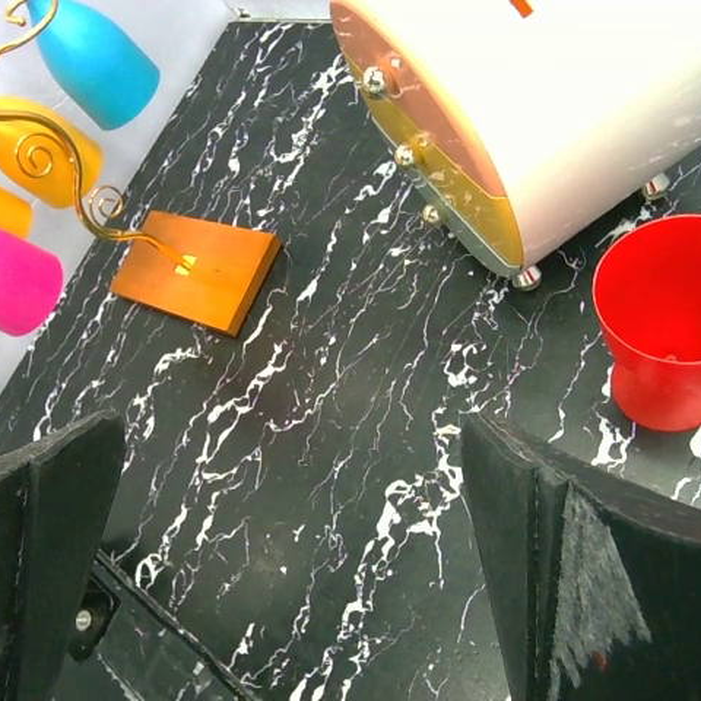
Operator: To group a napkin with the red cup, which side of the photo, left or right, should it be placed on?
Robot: right
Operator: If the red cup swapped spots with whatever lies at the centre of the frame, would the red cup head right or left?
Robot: left
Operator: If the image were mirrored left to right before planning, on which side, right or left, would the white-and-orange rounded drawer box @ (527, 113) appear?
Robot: left
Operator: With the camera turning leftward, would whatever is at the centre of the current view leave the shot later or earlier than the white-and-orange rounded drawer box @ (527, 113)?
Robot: later
